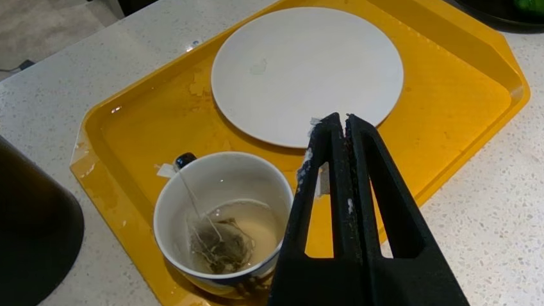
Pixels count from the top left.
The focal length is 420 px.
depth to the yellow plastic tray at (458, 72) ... 458 millimeters
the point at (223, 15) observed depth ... 541 millimeters
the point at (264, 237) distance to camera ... 341 millimeters
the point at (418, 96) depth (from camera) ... 443 millimeters
